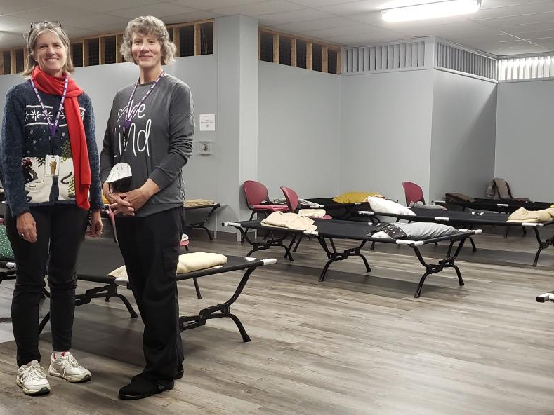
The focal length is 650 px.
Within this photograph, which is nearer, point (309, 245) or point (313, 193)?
point (309, 245)

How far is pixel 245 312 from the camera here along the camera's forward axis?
4491 mm

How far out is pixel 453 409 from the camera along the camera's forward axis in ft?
9.08

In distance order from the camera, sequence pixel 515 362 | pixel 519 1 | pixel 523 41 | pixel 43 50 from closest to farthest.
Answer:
pixel 43 50, pixel 515 362, pixel 519 1, pixel 523 41

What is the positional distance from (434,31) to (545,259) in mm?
3504

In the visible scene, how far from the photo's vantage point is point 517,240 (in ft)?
28.4

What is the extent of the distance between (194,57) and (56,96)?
5888 mm

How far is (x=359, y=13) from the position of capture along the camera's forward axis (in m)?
7.76

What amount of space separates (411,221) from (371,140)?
2.37 metres

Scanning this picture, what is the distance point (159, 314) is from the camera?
2789 mm

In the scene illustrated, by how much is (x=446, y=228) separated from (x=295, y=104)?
422 centimetres

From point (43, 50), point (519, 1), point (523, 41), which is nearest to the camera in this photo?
point (43, 50)

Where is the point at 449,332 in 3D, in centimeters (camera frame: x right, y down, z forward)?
(108, 78, 405)

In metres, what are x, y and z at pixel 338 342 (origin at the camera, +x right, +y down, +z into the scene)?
(0.36, 0.79, 3.79)

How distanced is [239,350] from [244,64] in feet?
17.2

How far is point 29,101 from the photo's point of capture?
2.72 m

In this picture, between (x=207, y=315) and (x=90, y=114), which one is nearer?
(x=90, y=114)

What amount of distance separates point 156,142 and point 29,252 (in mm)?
711

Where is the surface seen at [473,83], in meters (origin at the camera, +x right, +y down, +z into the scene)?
(3.17, -2.00, 10.49)

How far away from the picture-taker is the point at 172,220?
2768 millimetres

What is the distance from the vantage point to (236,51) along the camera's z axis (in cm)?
808

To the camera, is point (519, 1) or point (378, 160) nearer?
point (519, 1)

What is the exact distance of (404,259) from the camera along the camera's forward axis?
695cm
